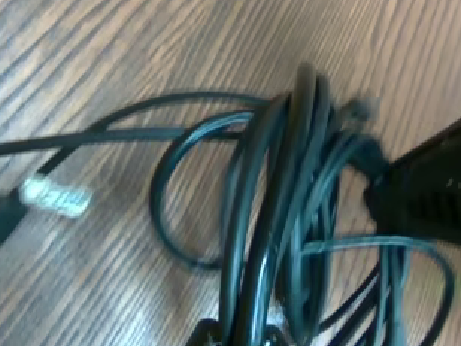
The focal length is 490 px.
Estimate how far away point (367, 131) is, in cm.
29.8
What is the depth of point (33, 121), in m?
0.191
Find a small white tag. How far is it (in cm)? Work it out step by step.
Pixel: (61, 199)
Edges: (21, 186), (87, 206)
Span in the image = √((87 - 21)² + (206 - 186)²) = 69 px
Actual span ≈ 2.6 cm
Depth = focal length · actual span / span in the image = 490 · 2.6 / 69 = 18.5 cm
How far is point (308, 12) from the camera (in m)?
0.280
